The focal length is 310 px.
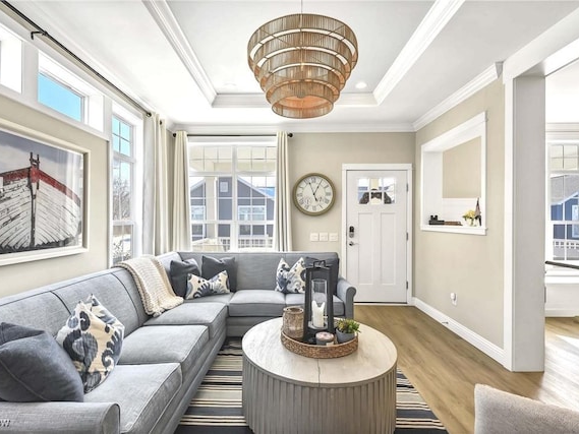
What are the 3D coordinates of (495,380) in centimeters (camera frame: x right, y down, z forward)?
(161, 129, 253)

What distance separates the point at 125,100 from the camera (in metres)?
3.24

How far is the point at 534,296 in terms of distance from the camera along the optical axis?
2.66m

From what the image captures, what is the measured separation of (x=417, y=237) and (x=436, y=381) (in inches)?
96.2

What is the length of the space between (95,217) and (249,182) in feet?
7.96

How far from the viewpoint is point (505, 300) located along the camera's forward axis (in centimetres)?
276

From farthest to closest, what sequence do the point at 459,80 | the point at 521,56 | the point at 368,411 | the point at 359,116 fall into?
the point at 359,116
the point at 459,80
the point at 521,56
the point at 368,411

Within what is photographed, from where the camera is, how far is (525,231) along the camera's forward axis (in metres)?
2.65

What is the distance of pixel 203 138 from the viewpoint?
468 centimetres

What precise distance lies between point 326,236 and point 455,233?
171 centimetres

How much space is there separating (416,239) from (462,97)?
2.01m

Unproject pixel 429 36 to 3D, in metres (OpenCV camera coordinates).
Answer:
(1.09, -1.41, 2.49)

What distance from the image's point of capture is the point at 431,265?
165 inches

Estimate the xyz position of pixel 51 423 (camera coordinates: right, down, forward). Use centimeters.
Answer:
(-80, 69, 102)

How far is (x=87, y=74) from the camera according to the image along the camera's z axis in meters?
2.59

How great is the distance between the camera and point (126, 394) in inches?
55.1

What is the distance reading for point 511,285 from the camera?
267cm

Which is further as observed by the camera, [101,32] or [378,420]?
[101,32]

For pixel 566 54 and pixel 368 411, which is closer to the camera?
pixel 368 411

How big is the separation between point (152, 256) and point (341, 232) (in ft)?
8.80

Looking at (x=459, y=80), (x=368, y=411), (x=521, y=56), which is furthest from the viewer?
(x=459, y=80)

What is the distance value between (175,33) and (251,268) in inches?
97.9

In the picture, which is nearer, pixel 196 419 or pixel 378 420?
pixel 378 420
